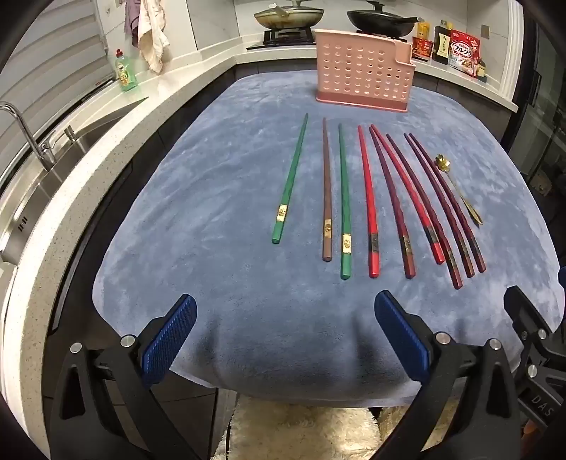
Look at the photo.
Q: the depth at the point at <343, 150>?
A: ~25.6 cm
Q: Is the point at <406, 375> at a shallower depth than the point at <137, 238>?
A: yes
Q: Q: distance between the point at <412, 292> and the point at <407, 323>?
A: ~9.2 cm
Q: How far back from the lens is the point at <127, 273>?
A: ~18.2 cm
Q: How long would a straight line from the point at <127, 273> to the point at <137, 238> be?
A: ~4.3 cm
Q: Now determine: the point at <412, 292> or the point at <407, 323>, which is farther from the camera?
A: the point at <412, 292>
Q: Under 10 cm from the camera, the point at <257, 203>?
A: no
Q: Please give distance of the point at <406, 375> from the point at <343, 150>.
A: ~25.2 cm
